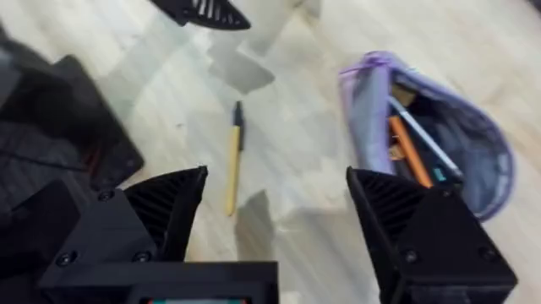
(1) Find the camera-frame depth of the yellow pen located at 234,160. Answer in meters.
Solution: About 0.397 meters
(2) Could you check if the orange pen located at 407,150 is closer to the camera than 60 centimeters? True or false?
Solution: True
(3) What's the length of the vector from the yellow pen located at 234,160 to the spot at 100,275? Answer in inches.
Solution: About 11.3 inches
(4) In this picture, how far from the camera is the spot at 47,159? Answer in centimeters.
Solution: About 42.6 centimeters
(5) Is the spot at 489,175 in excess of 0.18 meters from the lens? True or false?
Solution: True
